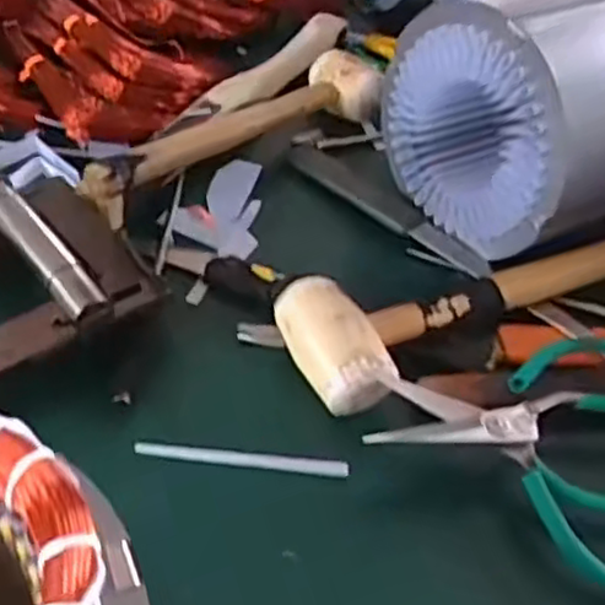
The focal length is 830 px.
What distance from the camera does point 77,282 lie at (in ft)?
1.46

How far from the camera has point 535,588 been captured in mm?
422

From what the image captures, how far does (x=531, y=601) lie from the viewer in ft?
1.38

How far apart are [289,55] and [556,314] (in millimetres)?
321

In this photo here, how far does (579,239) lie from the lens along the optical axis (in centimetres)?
60.7

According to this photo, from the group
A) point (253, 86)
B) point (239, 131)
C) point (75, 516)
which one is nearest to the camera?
point (75, 516)

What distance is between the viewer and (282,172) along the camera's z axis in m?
0.63

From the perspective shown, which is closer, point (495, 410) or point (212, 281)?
point (495, 410)

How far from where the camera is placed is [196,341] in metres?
0.49

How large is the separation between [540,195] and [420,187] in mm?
103

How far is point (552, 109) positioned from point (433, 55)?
9.4 centimetres

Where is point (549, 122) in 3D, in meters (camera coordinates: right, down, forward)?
(0.132, -0.097, 0.459)

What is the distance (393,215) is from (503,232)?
0.08 meters

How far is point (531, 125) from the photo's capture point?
46.6 centimetres

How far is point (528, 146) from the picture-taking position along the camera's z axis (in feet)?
1.55

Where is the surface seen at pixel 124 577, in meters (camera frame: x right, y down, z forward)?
(-0.049, 0.076, 0.226)

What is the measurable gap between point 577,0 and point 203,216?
274 mm

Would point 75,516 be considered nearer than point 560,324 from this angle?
Yes

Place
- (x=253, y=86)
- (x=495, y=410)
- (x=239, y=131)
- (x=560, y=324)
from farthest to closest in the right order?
(x=253, y=86), (x=239, y=131), (x=560, y=324), (x=495, y=410)

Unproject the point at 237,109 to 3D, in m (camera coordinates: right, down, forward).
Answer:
(-0.050, -0.148, 0.633)

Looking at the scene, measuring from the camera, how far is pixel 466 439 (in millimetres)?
417

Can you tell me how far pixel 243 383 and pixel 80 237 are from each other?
0.458ft
